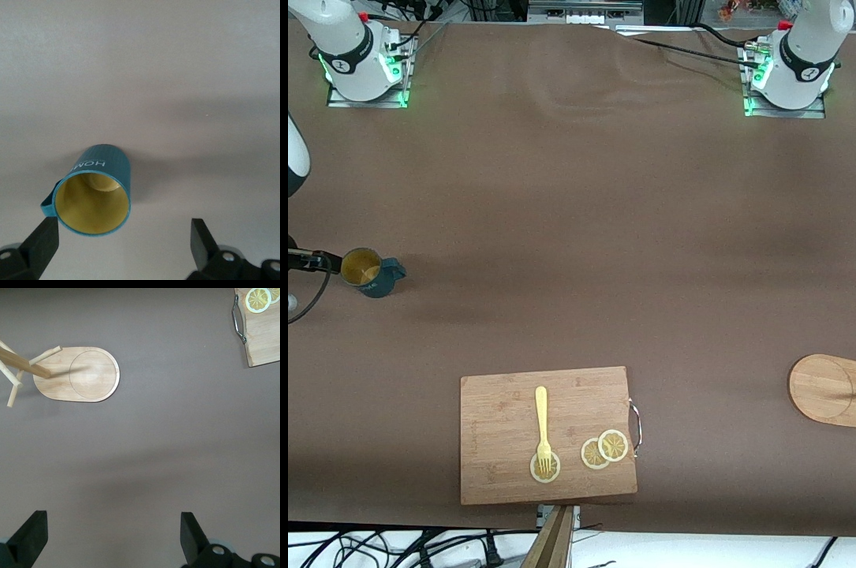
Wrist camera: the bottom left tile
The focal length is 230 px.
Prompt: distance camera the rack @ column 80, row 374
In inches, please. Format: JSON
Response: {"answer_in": 22.1}

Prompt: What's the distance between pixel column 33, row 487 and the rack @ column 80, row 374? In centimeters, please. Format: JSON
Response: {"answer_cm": 32.6}

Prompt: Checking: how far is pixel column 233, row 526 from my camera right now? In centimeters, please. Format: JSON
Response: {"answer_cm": 62.1}

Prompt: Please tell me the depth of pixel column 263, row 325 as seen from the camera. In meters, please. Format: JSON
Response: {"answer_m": 0.559}

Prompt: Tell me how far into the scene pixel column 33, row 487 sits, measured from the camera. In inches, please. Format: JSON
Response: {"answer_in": 23.2}

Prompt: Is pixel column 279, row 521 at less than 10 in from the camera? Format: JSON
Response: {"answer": false}

